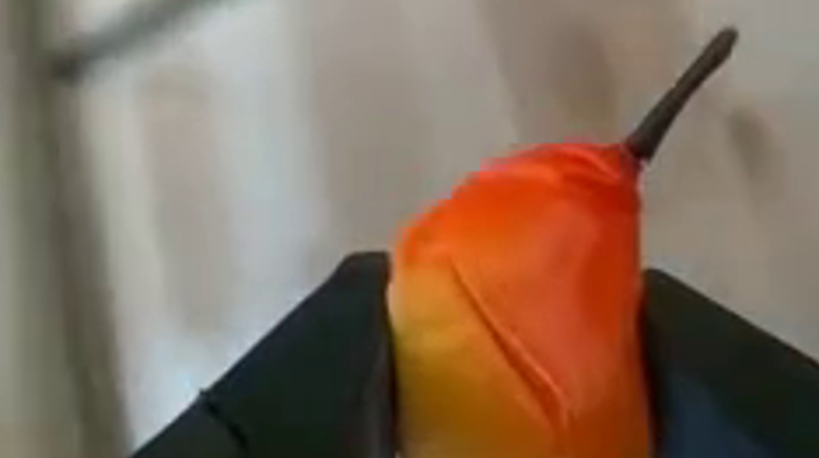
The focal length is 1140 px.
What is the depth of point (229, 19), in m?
0.40
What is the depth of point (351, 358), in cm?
8.3
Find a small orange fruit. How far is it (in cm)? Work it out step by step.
Pixel: (523, 340)
Endpoints: (395, 240), (643, 287)
Apparent span = sqrt((643 - 395)**2 + (287 - 240)**2) = 252 px
True span ~ 2.1 cm
Depth = focal length * true span / apparent span = 1140 * 2.1 / 252 = 9.5 cm
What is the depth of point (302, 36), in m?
0.37
